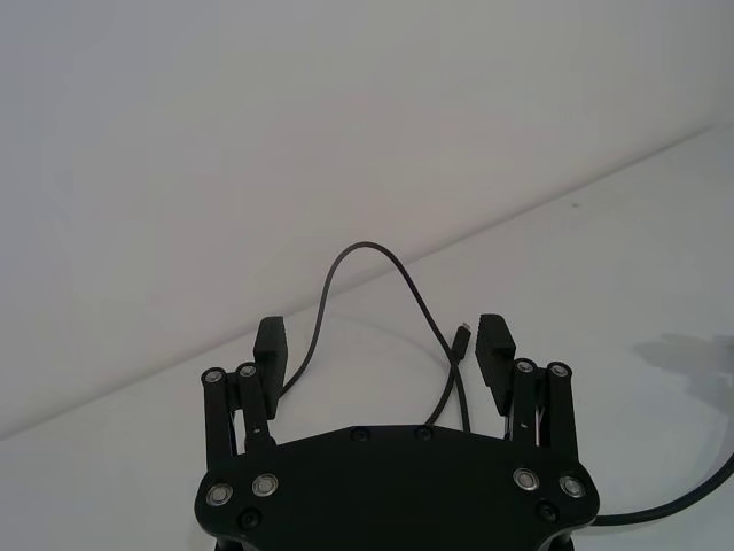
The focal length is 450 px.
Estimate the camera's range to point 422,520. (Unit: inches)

3.6 inches

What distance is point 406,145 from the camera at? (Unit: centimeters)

48.9 centimeters

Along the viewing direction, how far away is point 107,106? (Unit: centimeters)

33.0 centimeters

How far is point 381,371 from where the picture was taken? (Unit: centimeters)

41.9 centimeters

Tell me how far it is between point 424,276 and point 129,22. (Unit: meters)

0.362 meters

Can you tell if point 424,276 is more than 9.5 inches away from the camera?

yes

